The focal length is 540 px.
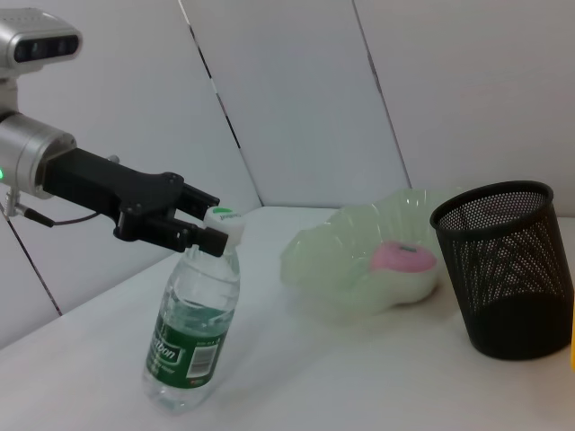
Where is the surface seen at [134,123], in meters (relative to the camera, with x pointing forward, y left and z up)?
(0.902, 0.263, 0.154)

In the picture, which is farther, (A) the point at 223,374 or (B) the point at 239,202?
(B) the point at 239,202

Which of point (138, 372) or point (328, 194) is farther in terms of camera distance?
point (328, 194)

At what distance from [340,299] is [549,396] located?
0.655ft

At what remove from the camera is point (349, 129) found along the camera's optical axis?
0.757 meters

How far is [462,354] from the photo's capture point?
412 mm

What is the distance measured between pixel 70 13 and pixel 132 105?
0.522ft

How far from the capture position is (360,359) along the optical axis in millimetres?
452

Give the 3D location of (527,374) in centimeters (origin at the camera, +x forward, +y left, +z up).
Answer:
(36.7, -15.6, -10.6)

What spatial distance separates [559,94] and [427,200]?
16.5 centimetres

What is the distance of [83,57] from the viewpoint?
849 mm

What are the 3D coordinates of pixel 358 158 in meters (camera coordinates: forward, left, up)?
(0.768, -0.092, 0.082)

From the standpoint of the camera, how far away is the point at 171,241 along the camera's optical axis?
39.9 centimetres

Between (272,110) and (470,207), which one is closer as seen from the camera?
(470,207)

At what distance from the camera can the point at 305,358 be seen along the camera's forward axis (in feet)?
1.580

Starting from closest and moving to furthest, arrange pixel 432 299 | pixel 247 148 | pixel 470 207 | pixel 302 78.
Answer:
pixel 470 207 → pixel 432 299 → pixel 302 78 → pixel 247 148

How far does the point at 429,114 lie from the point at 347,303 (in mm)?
266

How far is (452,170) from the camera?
65.2cm

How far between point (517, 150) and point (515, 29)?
12.4cm

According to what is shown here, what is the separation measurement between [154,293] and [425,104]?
0.457 meters

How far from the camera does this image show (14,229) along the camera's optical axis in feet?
2.696

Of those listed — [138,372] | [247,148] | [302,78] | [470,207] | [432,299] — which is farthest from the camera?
[247,148]

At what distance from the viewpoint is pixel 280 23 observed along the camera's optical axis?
2.492 ft
